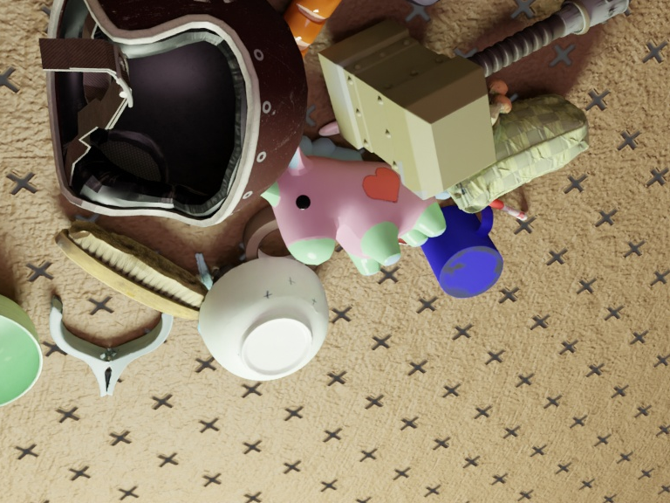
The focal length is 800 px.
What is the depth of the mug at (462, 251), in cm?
96.5
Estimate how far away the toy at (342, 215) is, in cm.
87.6
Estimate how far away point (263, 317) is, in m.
0.89
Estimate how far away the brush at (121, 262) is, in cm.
89.2
